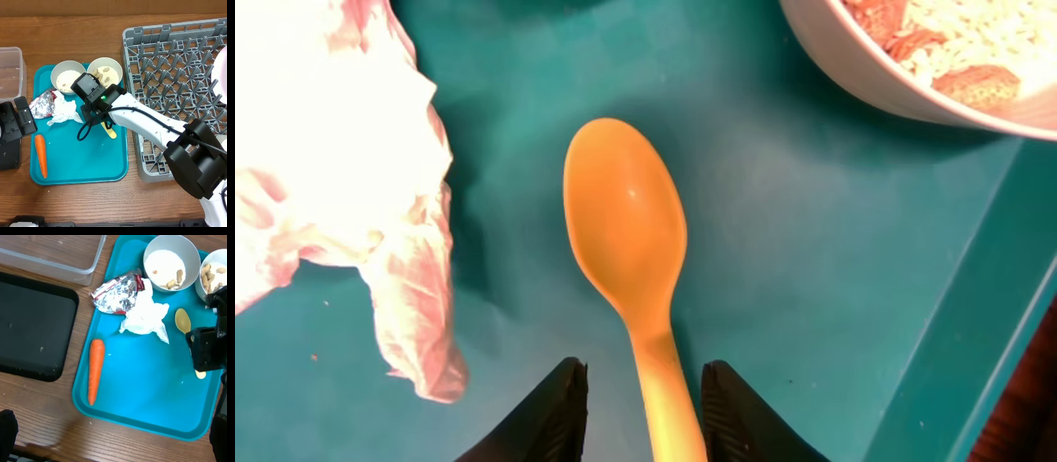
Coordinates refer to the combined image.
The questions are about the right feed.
Operator: Which has more distance from the camera: the point at (368, 185) or the point at (807, 335)?
Robot: the point at (807, 335)
Operator: Say whether the point at (413, 432) is located less than 8 cm from the camera that shot this. Return a boolean.
Robot: false
Operator: Is the point at (547, 419) more remote from the camera than the point at (663, 439)? Return a boolean.
Robot: false
Operator: I want to know how far the point at (663, 439) is from the pale-yellow spoon at (627, 219). (Unit: cm)
Robot: 7 cm
Operator: Would the pale-yellow spoon at (627, 219) be more than 6.7 cm from the camera in this shot? Return a boolean.
Robot: true
Operator: Tell me if the point at (730, 200) is nearer to the camera than 30 cm. Return a boolean.
Robot: true
